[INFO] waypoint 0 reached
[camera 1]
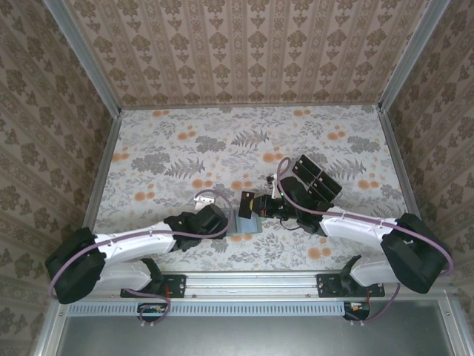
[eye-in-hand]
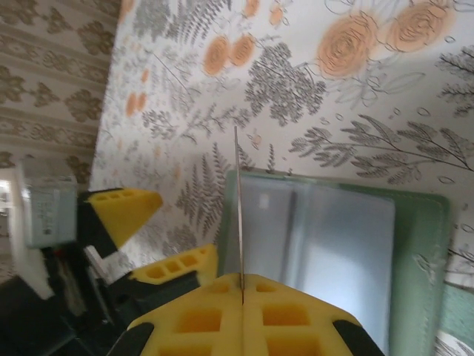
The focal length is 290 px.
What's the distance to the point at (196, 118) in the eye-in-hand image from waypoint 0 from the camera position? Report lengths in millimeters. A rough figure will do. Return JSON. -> {"result_mm": 308}
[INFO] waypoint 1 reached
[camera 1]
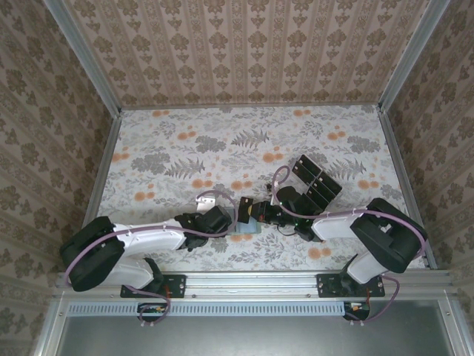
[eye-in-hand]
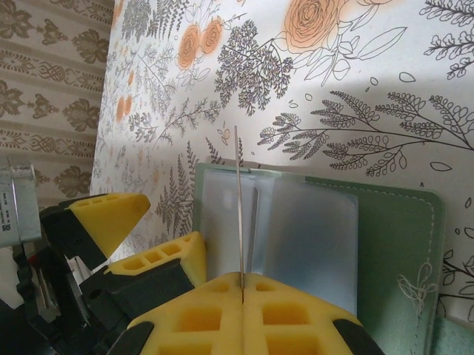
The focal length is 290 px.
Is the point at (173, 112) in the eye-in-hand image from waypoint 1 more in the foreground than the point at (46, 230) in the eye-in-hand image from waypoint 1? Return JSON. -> {"result": false}
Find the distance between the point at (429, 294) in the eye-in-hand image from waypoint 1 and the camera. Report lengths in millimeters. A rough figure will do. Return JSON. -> {"result_mm": 98}
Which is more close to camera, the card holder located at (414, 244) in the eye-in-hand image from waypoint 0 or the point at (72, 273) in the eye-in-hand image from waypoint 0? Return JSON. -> {"result": "card holder located at (414, 244) in the eye-in-hand image from waypoint 0"}
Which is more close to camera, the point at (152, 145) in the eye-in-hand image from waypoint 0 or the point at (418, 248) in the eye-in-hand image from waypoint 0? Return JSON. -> {"result": "point at (418, 248) in the eye-in-hand image from waypoint 0"}
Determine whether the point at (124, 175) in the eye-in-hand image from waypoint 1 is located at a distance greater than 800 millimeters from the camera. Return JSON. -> {"result": false}
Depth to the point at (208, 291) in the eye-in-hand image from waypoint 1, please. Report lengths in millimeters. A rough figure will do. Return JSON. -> {"result_mm": 77}
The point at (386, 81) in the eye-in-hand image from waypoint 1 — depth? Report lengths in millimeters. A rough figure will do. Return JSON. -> {"result_mm": 117}
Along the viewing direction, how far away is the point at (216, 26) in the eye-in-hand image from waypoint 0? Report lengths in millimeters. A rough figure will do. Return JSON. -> {"result_mm": 299}
